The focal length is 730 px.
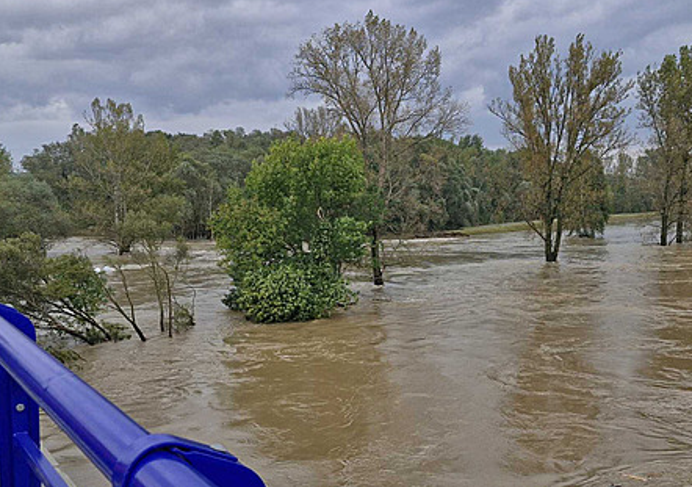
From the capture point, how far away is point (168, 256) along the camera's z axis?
68.6ft

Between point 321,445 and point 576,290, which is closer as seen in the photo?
point 321,445

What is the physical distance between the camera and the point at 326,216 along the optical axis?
76.2ft

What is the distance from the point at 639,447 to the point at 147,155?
50391 mm

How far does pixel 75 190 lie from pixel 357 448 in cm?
5452

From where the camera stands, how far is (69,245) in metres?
51.0

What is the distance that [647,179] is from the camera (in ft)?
153

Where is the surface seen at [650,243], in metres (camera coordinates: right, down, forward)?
(19.31, 0.05, 48.39)

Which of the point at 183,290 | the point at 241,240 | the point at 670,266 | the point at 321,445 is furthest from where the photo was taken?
the point at 670,266

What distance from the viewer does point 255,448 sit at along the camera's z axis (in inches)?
390

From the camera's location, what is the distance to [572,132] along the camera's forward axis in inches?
1417

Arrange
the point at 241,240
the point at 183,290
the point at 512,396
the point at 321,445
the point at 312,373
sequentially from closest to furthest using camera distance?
the point at 321,445
the point at 512,396
the point at 312,373
the point at 241,240
the point at 183,290

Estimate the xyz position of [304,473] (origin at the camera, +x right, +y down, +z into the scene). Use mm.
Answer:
(-510, 2836, 8908)

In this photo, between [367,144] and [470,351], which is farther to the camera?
[367,144]

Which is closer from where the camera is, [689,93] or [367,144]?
[367,144]

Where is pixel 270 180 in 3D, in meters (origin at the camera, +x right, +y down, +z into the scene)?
(-2.33, -1.91, 22.41)

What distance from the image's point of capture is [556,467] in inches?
347

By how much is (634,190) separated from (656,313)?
32.4 meters

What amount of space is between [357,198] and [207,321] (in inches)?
241

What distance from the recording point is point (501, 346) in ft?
52.9

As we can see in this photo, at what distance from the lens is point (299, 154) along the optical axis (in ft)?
74.1

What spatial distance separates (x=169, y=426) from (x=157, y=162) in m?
47.0

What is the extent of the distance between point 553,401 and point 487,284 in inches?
671
